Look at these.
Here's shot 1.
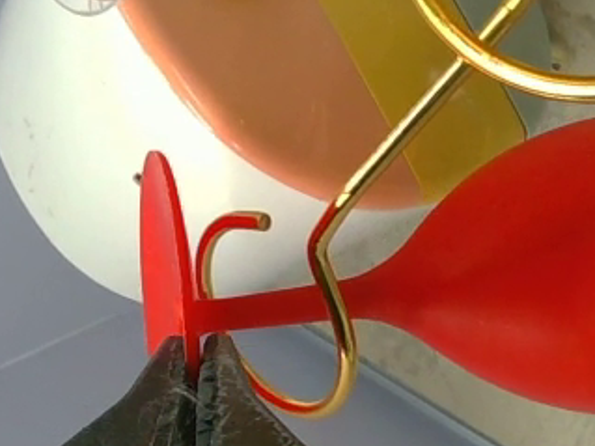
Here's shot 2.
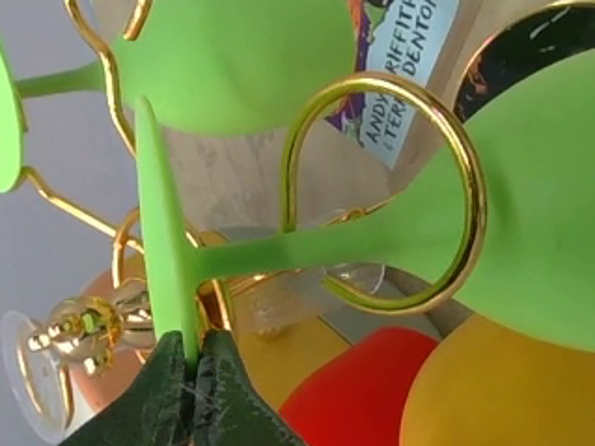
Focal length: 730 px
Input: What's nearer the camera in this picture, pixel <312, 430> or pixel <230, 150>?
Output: pixel <312, 430>
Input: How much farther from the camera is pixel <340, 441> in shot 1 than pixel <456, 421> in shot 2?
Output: 35.8 centimetres
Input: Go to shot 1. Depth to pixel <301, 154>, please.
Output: 25.6 centimetres
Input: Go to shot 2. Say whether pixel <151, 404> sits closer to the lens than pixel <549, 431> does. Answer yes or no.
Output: yes
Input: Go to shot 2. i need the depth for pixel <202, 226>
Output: 71.7 centimetres
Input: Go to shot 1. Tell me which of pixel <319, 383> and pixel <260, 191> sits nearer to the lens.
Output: pixel <260, 191>
